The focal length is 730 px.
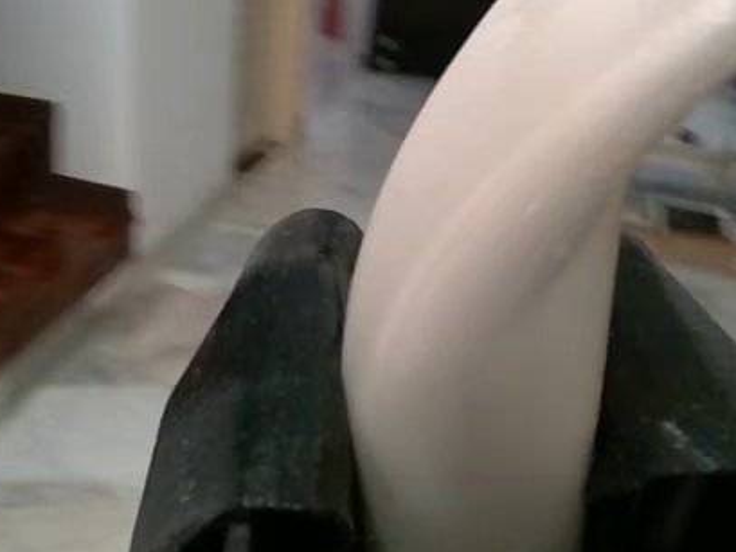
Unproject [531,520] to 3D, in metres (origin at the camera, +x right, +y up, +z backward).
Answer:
(0.013, -0.020, -0.060)

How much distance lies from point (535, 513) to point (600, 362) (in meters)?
0.013

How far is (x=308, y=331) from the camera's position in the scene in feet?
0.213

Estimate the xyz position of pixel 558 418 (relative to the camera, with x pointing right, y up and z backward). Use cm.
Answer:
(1.5, -1.1, -5.7)

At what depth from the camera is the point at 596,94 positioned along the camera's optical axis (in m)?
0.068

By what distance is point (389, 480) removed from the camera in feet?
0.194

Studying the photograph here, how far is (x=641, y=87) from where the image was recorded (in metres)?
0.067

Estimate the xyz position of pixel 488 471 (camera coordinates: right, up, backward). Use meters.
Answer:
(0.009, -0.015, -0.058)

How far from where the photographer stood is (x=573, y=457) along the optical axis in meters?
0.059

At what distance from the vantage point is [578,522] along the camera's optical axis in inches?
2.42

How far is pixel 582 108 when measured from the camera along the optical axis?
2.66 inches

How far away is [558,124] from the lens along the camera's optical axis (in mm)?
68

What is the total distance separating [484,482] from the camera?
2.28 inches
